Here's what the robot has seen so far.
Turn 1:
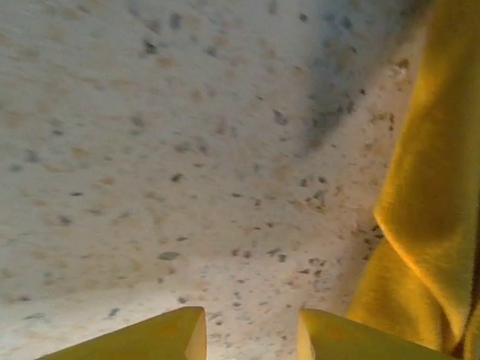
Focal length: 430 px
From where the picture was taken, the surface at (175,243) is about 99mm away.
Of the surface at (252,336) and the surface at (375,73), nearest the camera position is the surface at (375,73).
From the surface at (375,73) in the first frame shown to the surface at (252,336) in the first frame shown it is 76mm.
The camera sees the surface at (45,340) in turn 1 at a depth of 100mm.
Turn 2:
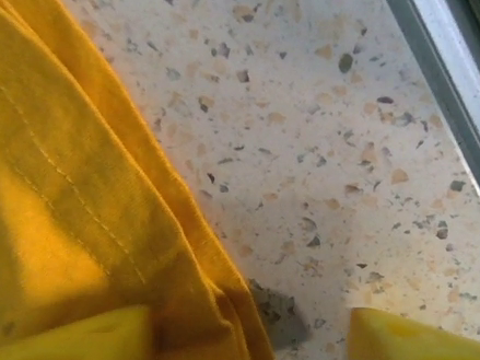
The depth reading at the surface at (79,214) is 85mm.
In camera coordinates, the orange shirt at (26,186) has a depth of 85mm.
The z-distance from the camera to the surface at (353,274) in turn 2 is 92mm.
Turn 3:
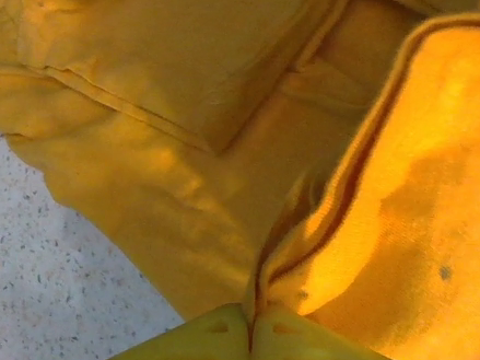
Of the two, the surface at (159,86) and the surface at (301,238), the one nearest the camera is the surface at (301,238).
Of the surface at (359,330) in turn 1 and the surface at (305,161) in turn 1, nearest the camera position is the surface at (359,330) in turn 1.
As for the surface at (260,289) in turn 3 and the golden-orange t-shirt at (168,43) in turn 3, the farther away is the golden-orange t-shirt at (168,43) in turn 3.
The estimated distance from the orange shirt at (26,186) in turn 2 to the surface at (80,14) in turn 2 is 35mm.
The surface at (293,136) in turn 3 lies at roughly 154mm from the camera.
